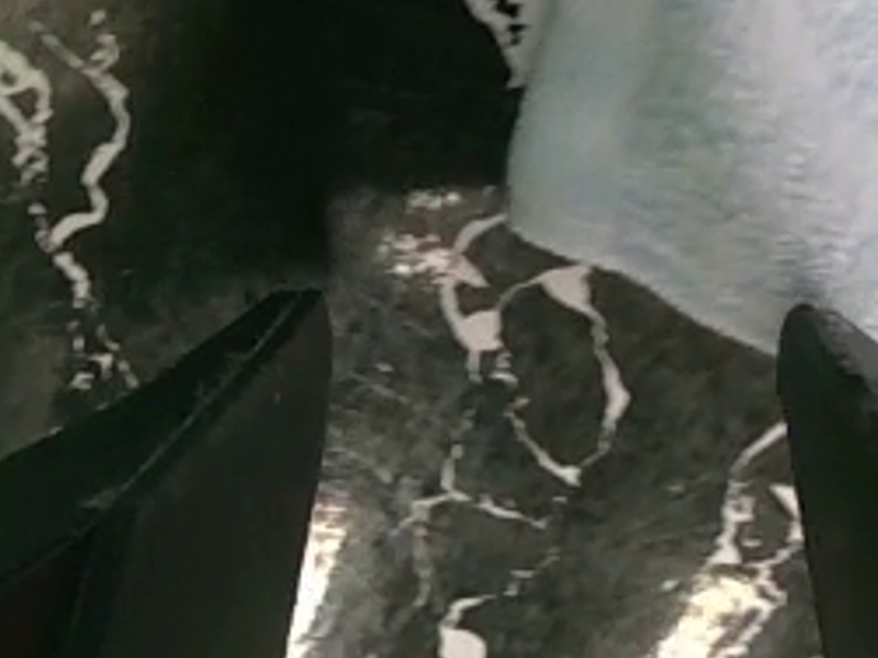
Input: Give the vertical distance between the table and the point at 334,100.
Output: 0 mm.
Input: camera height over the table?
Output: 137 mm.
